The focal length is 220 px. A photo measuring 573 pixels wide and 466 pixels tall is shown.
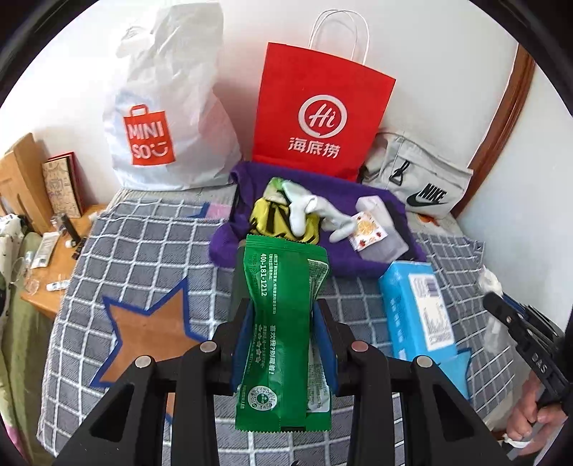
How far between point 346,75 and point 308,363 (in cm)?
39.0

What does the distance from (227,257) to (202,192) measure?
17.1cm

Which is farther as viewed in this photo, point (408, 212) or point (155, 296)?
point (408, 212)

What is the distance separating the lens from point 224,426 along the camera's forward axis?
17.1 centimetres

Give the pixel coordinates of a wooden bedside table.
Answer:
[53, 272]

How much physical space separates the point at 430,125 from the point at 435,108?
56 mm

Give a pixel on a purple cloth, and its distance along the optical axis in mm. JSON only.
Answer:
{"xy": [343, 258], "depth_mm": 301}

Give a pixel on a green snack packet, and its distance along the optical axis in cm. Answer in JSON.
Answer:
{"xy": [282, 322], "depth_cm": 10.7}

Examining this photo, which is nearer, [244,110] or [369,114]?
[369,114]

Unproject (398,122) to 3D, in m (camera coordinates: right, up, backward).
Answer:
(0.298, 0.326, -0.442)

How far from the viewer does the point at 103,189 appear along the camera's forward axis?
50.0 cm

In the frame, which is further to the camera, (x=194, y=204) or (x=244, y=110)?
(x=244, y=110)

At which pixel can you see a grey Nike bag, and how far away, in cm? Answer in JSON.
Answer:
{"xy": [419, 179], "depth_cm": 41.6}

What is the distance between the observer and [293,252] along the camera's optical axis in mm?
133

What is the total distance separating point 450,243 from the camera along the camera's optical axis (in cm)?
45.3

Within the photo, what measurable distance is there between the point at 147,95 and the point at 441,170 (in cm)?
60.1

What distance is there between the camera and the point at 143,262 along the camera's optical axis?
0.271 metres

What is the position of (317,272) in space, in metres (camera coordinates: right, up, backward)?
(0.021, -0.014, -0.134)

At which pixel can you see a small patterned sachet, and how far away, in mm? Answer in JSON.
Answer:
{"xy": [369, 229], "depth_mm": 363}

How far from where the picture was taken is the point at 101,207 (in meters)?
0.524

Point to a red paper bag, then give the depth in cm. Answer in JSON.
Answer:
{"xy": [315, 107], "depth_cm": 31.5}

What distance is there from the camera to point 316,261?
13.6 cm

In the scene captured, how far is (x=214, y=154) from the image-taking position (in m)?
0.327
